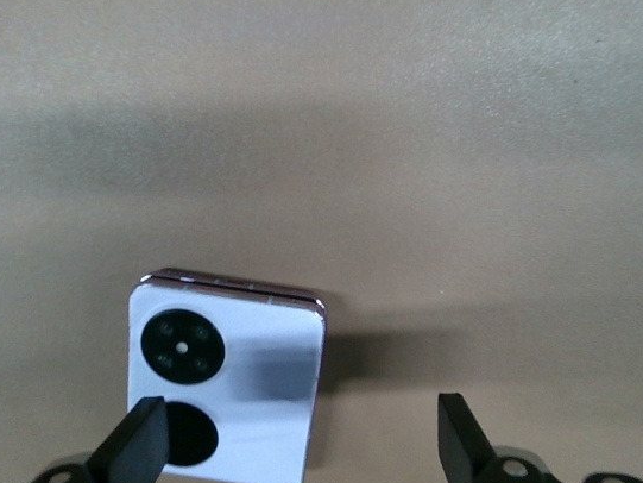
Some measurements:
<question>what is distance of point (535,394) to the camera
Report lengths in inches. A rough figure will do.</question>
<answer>approx. 7in</answer>
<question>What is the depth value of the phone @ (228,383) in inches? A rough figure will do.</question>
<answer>approx. 7in</answer>
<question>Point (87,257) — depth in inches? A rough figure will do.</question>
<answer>approx. 7in</answer>
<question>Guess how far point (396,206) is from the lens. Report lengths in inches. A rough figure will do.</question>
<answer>approx. 7in</answer>
